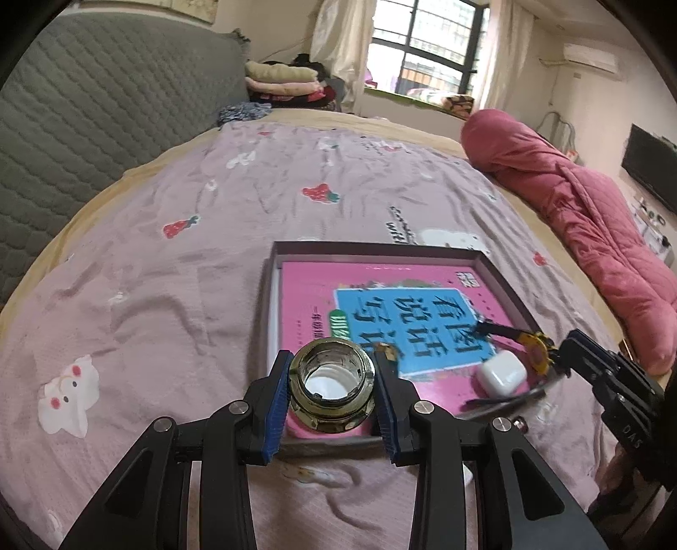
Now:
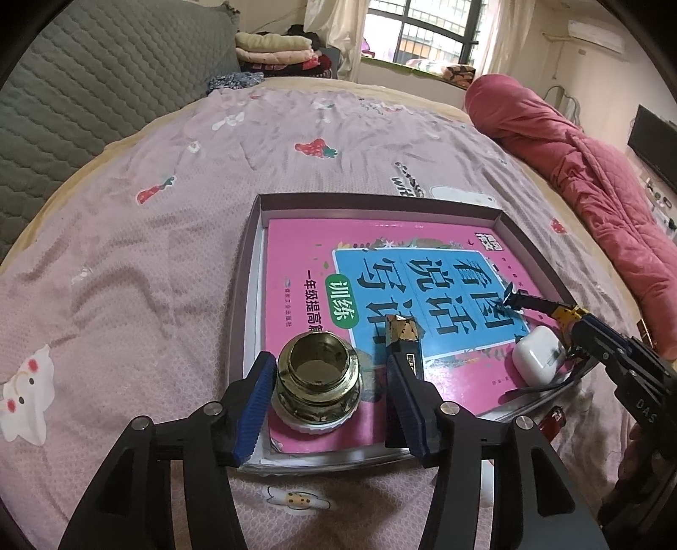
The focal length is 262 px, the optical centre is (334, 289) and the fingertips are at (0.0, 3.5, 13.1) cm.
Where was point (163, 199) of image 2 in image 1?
[189, 236]
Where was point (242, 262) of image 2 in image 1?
[266, 299]
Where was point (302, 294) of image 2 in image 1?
[310, 325]
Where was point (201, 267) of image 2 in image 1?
[228, 299]
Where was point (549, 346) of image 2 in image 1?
[510, 367]
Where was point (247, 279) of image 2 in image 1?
[268, 312]
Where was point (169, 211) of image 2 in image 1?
[196, 249]
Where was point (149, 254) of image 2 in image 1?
[182, 285]
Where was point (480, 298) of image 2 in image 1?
[453, 329]
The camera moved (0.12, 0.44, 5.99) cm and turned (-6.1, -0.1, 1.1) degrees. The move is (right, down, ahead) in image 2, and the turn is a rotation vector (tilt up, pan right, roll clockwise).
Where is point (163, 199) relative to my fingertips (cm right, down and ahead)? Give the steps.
Same point in image 1: (189, 236)
Lens distortion: too large to triangulate
Depth by eye ~ 24.4 cm
Right of the camera ~ -19.8 cm
Down from the camera ~ -10.5 cm
Offset = (right, down, depth) - fingertips = (-19.8, -10.5, 24.4) - (0.0, 3.5, 13.1) = (-19.8, -14.0, 11.3) cm
Between the fingers? no
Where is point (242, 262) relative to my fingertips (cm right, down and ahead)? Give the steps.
Same point in image 1: (266, 299)
Lens distortion: too large to triangulate
Depth by eye ~ 17.3 cm
Right of the camera ~ -6.4 cm
Down from the camera ~ -1.9 cm
Offset = (right, down, depth) - fingertips = (-6.4, -1.9, 17.3) - (0.0, 3.5, 13.1) = (-6.4, -5.4, 4.2) cm
Between the fingers? no
